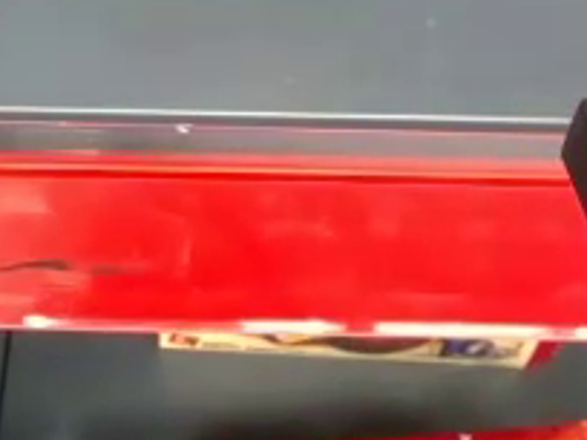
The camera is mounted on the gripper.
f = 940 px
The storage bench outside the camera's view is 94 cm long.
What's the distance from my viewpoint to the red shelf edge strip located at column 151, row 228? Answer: 19.4 cm
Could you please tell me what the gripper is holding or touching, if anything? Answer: The gripper doesn't appear to be holding anything, though only a dark shape that may be part of it is visible at the right edge.
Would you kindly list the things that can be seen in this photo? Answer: There is a wide red strip with a clear or greyish edge above it, grey surfaces, a partly hidden cream-coloured printed item, more red along the bottom, and a dark shape at the right edge.
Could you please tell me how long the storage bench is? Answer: The storage bench is 94 cm long.
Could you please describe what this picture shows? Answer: This is a blurry close-up of a glossy red strip, which looks like a shelf edge, running across the view between grey surfaces, with part of a printed item visible below it.
